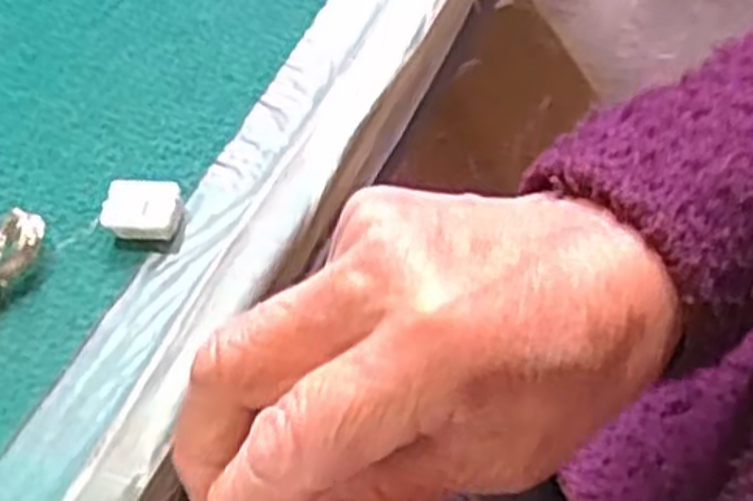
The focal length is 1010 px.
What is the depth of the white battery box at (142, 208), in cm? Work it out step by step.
Edges: (100, 210), (185, 210)
Actual size: about 3.3 cm
Size in the image = 185 - 100 = 85 px
Distance = focal length * actual size / size in the image = 1010 * 3.3 / 85 = 39.2 cm
